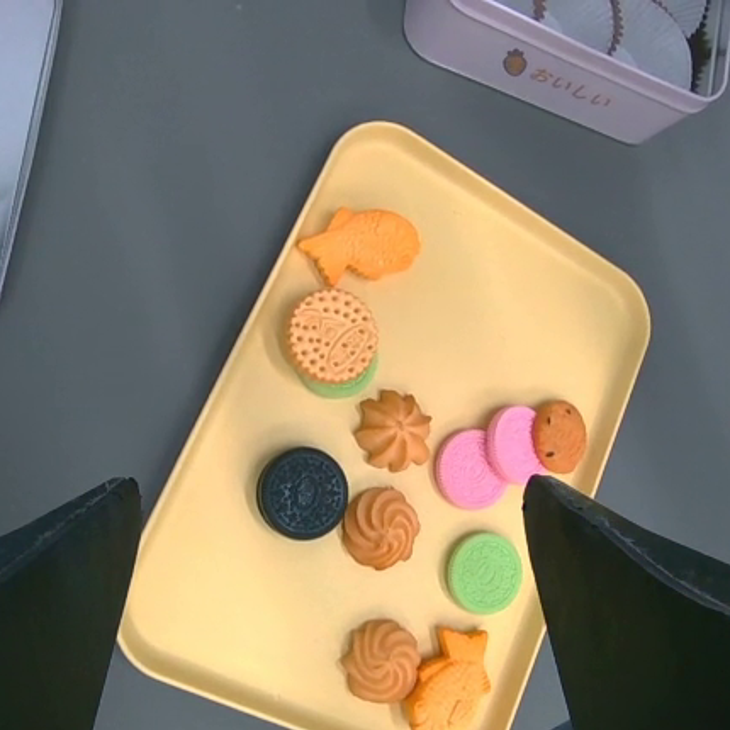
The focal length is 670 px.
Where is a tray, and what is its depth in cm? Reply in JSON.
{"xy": [508, 314], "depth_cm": 38.0}
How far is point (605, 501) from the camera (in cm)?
39.5
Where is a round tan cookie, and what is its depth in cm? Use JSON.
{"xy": [557, 425], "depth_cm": 37.0}
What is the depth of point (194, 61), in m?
0.334
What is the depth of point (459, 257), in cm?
37.2
